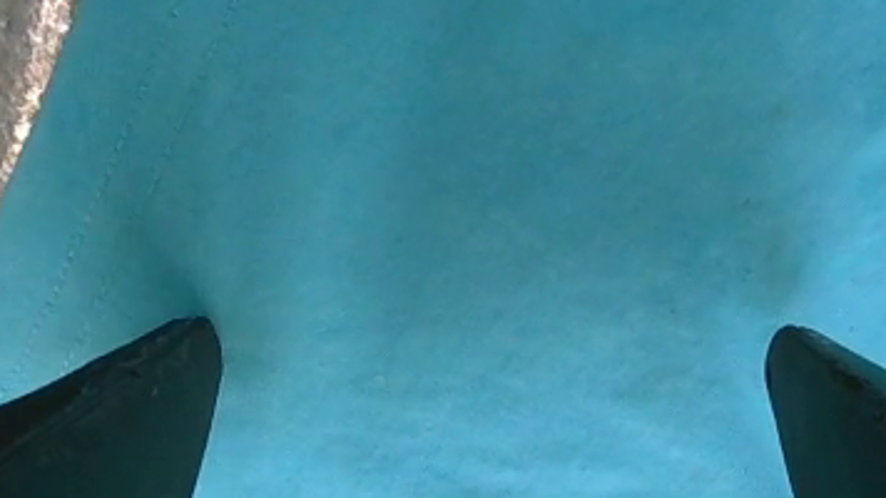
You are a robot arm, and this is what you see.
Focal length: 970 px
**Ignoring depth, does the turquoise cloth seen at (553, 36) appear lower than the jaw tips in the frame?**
no

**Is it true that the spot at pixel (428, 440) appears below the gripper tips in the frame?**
yes

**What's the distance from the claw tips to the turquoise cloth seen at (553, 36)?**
4.8 centimetres

